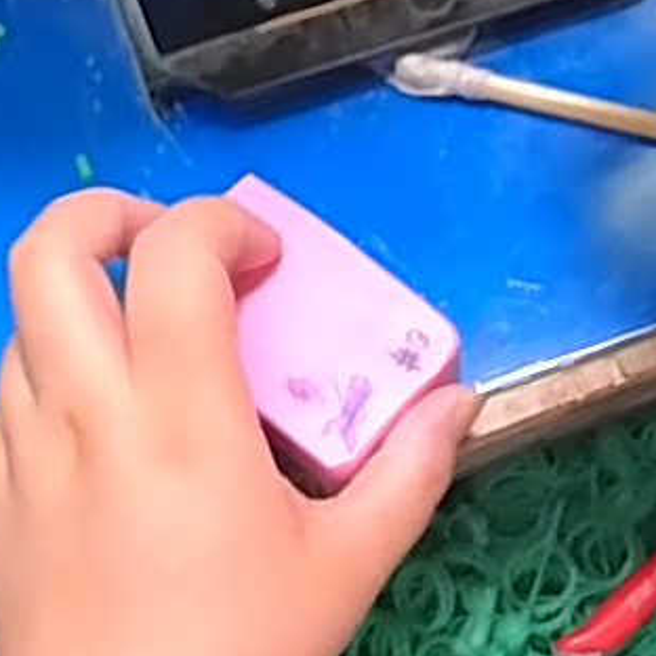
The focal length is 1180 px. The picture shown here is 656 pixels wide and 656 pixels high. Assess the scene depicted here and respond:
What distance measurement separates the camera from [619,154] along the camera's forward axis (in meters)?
0.320

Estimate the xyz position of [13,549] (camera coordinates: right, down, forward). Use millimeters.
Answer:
(-66, 47, 254)

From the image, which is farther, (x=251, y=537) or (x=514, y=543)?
(x=514, y=543)

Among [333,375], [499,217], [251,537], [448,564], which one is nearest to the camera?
[251,537]

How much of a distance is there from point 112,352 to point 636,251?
0.139 metres

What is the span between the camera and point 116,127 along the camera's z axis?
0.340 metres

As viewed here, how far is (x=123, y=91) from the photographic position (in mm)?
345

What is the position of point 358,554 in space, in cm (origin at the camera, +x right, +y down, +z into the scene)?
(0.6, 4.9, 25.3)

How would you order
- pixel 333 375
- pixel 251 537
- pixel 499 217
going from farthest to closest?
pixel 499 217
pixel 333 375
pixel 251 537

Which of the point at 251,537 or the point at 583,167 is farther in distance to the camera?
the point at 583,167

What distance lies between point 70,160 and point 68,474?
0.379 ft

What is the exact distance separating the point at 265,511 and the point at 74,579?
0.041 meters

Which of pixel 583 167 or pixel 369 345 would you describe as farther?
pixel 583 167

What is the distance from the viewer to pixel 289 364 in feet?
0.909

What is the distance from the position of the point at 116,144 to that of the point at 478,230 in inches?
4.02

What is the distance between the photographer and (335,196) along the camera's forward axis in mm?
323

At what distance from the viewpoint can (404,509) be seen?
0.851ft

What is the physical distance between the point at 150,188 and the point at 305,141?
0.144ft

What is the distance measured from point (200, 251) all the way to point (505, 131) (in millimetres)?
112

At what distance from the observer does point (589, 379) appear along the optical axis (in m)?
0.299

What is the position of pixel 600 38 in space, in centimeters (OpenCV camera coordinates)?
(7.7, -8.1, 33.7)

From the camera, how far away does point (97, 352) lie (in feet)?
0.843

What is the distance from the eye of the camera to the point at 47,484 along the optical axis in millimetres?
252
